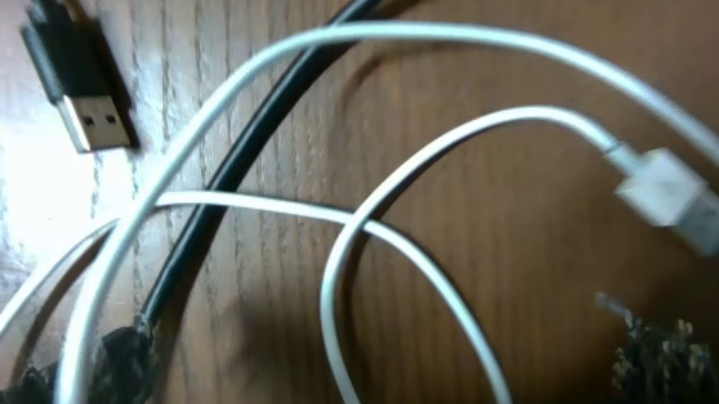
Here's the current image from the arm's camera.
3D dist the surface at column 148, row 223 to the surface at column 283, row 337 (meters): 0.044
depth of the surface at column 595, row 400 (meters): 0.122
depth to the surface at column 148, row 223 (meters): 0.124
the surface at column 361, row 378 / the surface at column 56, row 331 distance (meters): 0.077
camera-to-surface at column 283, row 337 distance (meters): 0.124
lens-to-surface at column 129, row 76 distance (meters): 0.122
